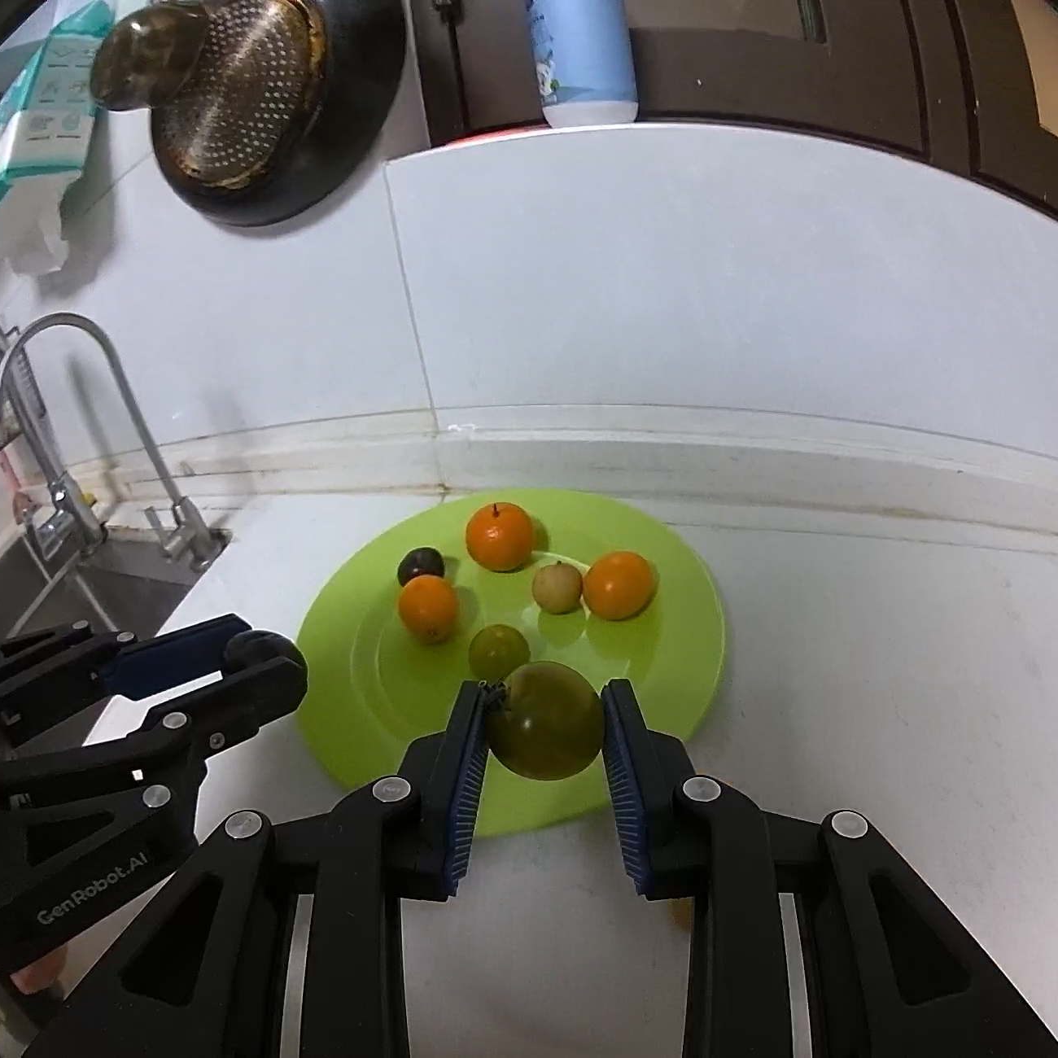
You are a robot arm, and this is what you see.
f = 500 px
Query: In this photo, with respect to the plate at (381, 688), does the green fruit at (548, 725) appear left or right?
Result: right
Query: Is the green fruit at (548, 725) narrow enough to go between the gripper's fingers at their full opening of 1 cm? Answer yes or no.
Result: No
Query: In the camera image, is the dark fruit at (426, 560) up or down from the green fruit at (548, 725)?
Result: up
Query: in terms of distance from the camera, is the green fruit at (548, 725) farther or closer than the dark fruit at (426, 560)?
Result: closer
